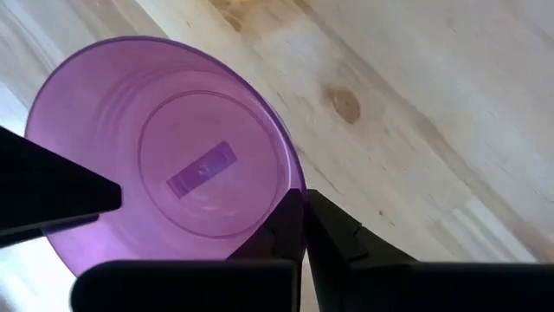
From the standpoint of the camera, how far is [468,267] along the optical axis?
3.5 cm

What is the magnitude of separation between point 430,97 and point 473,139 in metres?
0.04

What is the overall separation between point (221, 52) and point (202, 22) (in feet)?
0.10

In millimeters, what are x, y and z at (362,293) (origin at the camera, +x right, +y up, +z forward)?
(15, -24, 51)

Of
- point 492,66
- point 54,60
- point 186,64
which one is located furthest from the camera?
point 54,60

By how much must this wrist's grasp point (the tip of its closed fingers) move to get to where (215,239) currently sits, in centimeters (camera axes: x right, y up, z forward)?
(-4.2, -2.1, 3.0)

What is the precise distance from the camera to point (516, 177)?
0.18 meters

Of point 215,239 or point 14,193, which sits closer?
point 14,193

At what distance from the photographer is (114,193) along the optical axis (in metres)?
0.13

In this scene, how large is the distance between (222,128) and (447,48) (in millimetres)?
157

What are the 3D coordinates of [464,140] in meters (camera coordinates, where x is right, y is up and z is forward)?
(0.126, 0.013, 0.189)

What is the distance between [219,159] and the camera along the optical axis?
5.45 inches

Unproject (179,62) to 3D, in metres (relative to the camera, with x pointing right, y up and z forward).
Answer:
(-0.045, 0.043, 0.125)

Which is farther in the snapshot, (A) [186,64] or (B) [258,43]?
(B) [258,43]

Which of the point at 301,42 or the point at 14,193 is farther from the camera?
the point at 301,42

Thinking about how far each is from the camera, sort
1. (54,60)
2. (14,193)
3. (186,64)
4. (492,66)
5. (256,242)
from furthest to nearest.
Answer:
(54,60)
(492,66)
(186,64)
(14,193)
(256,242)

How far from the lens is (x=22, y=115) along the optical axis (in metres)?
0.28

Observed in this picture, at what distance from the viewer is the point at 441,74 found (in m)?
0.19

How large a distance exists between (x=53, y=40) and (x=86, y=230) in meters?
0.23

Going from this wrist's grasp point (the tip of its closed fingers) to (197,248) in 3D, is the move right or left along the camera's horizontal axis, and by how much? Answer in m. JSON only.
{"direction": "left", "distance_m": 0.051}

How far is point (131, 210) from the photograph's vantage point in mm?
142

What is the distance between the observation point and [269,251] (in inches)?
2.43

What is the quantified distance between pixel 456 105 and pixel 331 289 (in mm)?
172

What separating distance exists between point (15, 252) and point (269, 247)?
15.99 inches

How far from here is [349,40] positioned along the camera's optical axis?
19.7 cm

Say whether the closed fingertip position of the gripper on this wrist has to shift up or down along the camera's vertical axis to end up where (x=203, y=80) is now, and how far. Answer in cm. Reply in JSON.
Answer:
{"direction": "up", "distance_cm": 5.6}

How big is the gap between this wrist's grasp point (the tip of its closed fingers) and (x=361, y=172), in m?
0.11
